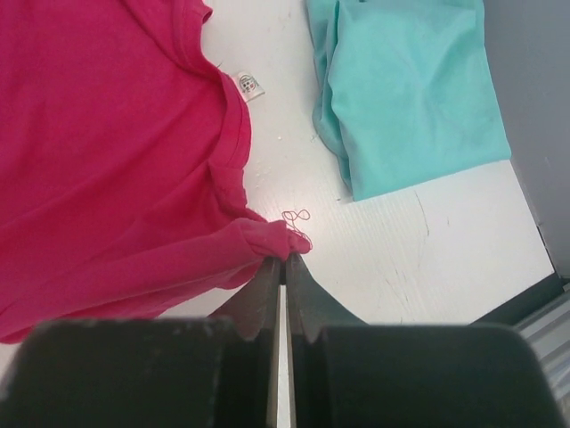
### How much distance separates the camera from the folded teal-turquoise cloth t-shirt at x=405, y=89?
33.1 cm

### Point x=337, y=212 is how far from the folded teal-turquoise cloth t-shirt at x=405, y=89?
13.3 cm

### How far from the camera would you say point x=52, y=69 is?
29.3 cm

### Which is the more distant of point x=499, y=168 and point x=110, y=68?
Point x=499, y=168

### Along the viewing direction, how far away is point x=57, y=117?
28.8 cm

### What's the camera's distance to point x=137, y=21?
31.5 cm

